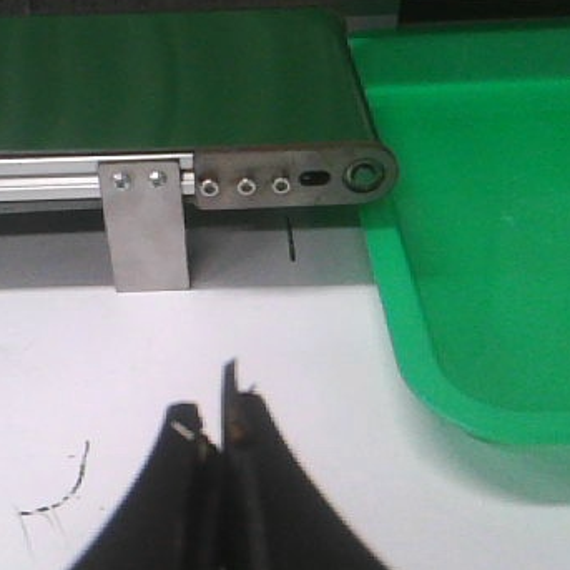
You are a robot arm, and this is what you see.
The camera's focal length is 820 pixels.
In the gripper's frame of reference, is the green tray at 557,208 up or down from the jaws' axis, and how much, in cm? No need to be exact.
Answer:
Down: 6 cm.
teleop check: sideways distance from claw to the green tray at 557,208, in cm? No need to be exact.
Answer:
Right: 17 cm.
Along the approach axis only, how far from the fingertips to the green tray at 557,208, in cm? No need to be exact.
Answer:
Approx. 29 cm.
